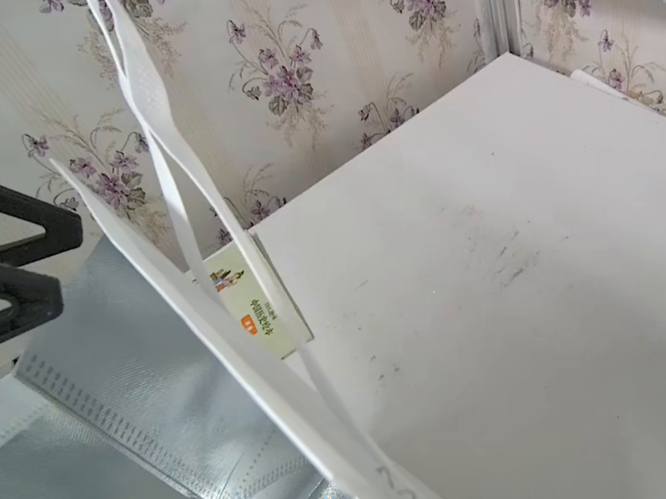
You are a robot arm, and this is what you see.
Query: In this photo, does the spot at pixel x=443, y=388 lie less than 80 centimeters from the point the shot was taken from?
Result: Yep
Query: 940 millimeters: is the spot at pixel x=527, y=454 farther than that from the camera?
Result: Nope
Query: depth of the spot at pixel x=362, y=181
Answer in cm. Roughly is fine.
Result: The depth is 67 centimeters.
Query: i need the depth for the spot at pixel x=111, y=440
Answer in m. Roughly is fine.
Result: Its depth is about 0.28 meters.
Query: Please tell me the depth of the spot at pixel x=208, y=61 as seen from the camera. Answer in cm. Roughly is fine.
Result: The spot at pixel x=208, y=61 sits about 63 centimeters away.
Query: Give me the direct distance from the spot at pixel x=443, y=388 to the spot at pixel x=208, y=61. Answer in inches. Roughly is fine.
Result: ~17 inches
